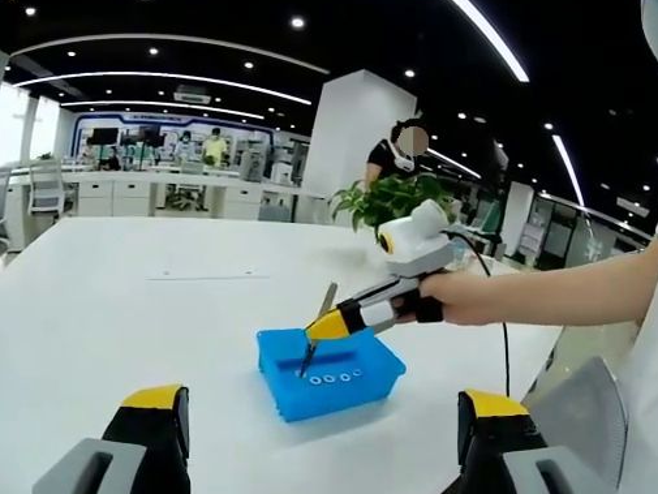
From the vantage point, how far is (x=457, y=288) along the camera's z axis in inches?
10.34

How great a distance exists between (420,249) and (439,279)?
0.039 m

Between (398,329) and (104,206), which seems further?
(104,206)

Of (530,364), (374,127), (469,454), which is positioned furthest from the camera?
(374,127)

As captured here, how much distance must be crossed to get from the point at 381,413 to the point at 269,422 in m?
0.141

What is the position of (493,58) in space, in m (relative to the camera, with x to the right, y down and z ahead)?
(1.607, -1.879, 1.870)

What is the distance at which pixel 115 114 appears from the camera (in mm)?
3828

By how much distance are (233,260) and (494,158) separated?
1.858 meters

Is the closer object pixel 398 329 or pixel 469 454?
pixel 469 454

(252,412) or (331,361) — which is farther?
(331,361)

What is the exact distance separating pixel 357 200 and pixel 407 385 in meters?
0.596

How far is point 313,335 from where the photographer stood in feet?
0.941

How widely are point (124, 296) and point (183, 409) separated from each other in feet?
1.493

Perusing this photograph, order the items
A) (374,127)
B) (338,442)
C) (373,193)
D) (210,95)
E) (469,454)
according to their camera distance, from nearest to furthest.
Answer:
(469,454), (338,442), (373,193), (374,127), (210,95)

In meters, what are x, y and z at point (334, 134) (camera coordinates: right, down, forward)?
(0.065, -1.372, 3.174)

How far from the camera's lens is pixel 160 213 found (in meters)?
3.698

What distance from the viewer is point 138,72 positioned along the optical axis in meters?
3.017

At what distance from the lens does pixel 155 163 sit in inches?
159.36

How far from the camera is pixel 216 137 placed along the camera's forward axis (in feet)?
15.120

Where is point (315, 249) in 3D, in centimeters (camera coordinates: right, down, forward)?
(-4.5, 0.9, 94.9)

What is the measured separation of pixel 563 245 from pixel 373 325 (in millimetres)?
5821

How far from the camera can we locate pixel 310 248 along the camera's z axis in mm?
949

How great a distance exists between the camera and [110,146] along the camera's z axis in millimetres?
3402
